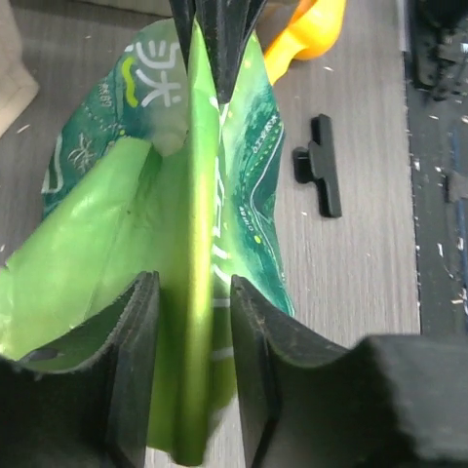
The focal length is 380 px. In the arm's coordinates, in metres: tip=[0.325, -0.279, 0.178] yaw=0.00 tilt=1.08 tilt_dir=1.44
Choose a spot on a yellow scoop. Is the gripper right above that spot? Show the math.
Yellow scoop: at (311, 33)
Spot straight below the gripper: (194, 282)
Error right in the image ≈ 0.133 m
Error up in the image ≈ 0.227 m
Image right, in the arm's axes = (cos(yaw), sin(yaw)) = (cos(0.00), sin(0.00)) = (1.000, 0.000)
Image up, in the arm's axes = (-sin(yaw), cos(yaw)) = (0.000, 1.000)
Move = error right × image right + error up × image up = 0.133 × (1.000, 0.000) + 0.227 × (0.000, 1.000) = (0.133, 0.227) m
New position = tip + move = (0.325, -0.279) + (0.133, 0.227) = (0.458, -0.052) m
Distance to move = √(0.133² + 0.227²) = 0.263 m
Lined up (within 0.02 m)? 0.263 ≥ 0.02, so no
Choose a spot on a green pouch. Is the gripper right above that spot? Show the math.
Green pouch: at (161, 179)
Spot straight below the gripper: (194, 282)
Error right in the image ≈ -0.010 m
Error up in the image ≈ 0.049 m
Image right, in the arm's axes = (cos(yaw), sin(yaw)) = (cos(0.00), sin(0.00)) = (1.000, 0.000)
Image up, in the arm's axes = (-sin(yaw), cos(yaw)) = (0.000, 1.000)
Move = error right × image right + error up × image up = -0.010 × (1.000, 0.000) + 0.049 × (0.000, 1.000) = (-0.010, 0.049) m
New position = tip + move = (0.325, -0.279) + (-0.010, 0.049) = (0.315, -0.230) m
Distance to move = √((-0.010)² + 0.049²) = 0.050 m
Lined up (within 0.02 m)? 0.050 ≥ 0.02, so no
